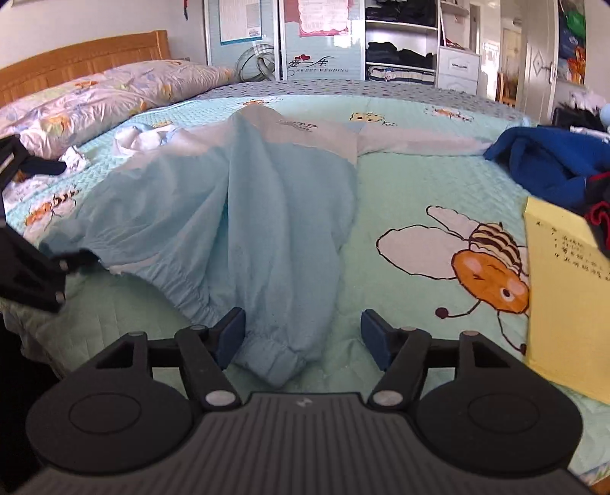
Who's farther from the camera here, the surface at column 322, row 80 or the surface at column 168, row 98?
surface at column 322, row 80
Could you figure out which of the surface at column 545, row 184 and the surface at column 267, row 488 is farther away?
surface at column 545, row 184
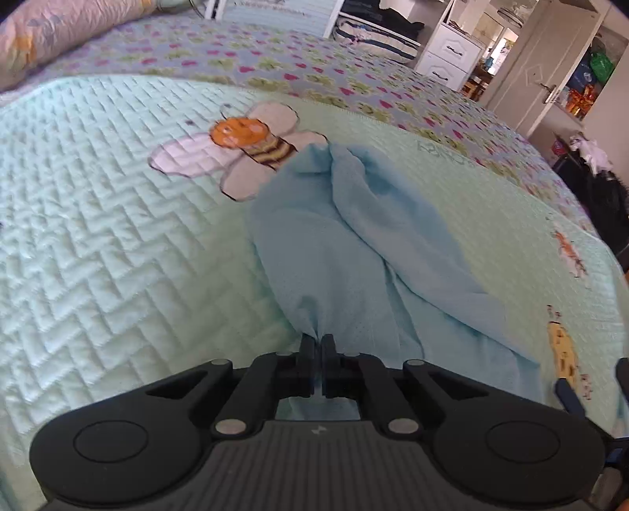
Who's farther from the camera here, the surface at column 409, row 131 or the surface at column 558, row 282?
surface at column 409, row 131
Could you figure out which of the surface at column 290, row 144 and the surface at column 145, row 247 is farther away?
surface at column 290, row 144
